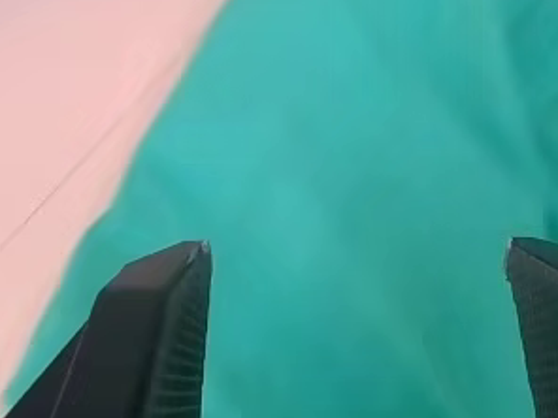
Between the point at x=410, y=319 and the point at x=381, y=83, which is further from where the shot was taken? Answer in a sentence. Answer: Measured from the camera, the farther of the point at x=381, y=83 and the point at x=410, y=319 is the point at x=381, y=83.
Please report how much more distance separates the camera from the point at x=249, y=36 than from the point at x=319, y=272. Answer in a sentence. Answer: The depth gap between the point at x=319, y=272 and the farther point at x=249, y=36 is 2.0 inches.
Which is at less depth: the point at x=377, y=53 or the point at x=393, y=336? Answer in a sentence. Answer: Of the point at x=377, y=53 and the point at x=393, y=336, the lower depth value goes to the point at x=393, y=336.
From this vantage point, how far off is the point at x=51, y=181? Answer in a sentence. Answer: The distance from the camera to the point at x=51, y=181 comes out to 10.1 inches.
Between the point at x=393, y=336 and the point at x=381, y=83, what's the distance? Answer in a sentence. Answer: In the real scene, the point at x=393, y=336 and the point at x=381, y=83 are separated by 3.3 inches, point to point.
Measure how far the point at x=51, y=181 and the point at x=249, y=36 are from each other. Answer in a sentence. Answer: The distance of the point at x=51, y=181 from the point at x=249, y=36 is about 3.3 inches.
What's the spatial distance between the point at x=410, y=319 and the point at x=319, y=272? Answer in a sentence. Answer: The 3D distance between the point at x=410, y=319 and the point at x=319, y=272 comes to 1.1 inches.
